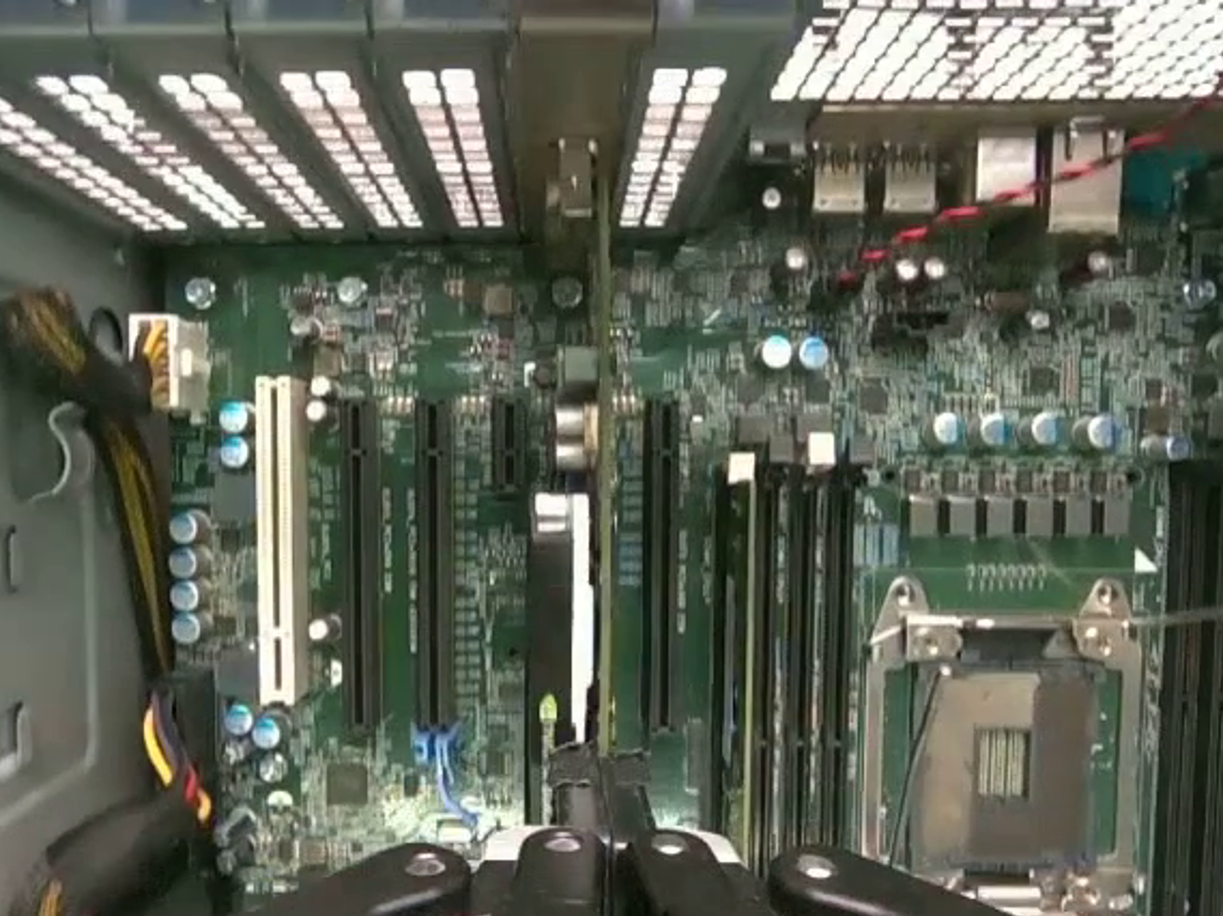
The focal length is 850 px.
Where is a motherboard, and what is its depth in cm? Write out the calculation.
Position in the image: (880, 553)
Edge pixels: (172, 570), (1165, 565)
Apparent span = √((1165 - 172)² + (570 - 565)²) = 993 px
Physical span ≈ 27.1 cm
Depth = focal length × physical span / apparent span = 850 × 27.1 / 993 = 23.2 cm
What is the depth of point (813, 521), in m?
0.227
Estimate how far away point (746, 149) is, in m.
0.203
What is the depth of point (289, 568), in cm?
22.0
